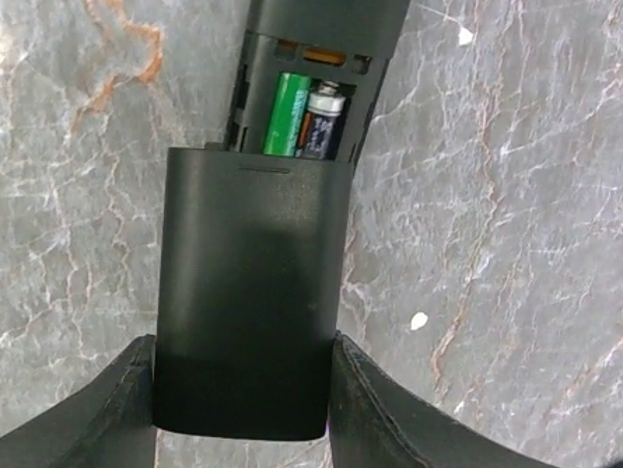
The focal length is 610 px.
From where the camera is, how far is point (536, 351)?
0.832 ft

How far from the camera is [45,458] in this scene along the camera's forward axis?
0.07 metres

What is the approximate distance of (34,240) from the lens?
163mm

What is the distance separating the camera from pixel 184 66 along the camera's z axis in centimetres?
15.6

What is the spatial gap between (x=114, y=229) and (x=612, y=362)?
0.724 feet

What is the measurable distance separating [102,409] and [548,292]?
0.629 ft

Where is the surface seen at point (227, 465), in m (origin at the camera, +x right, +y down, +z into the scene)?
(-0.033, 0.090, 0.228)

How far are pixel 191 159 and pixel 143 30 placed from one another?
49mm

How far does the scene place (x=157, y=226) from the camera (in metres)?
0.17

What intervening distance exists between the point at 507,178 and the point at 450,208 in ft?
0.07

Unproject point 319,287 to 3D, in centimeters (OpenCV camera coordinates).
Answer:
(0.1, 1.1, 12.8)

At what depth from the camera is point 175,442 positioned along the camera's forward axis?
0.21m

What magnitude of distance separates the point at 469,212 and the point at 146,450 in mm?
135

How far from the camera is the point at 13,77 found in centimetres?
14.3

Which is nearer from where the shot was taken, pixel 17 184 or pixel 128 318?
pixel 17 184

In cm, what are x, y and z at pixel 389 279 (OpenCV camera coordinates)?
(2.6, 1.6, 21.1)

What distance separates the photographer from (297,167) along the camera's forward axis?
12.3 centimetres

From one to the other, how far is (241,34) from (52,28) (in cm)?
4.6

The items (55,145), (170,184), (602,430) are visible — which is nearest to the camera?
(170,184)

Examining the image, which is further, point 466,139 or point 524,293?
point 524,293

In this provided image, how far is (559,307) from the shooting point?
245mm

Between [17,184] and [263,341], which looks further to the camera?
[17,184]

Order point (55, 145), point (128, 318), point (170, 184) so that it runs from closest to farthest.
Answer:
point (170, 184) < point (55, 145) < point (128, 318)
